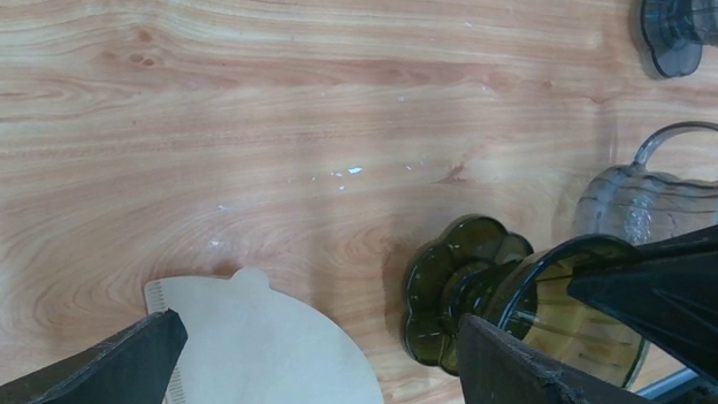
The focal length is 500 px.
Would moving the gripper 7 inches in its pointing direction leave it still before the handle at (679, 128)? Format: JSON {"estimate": true}
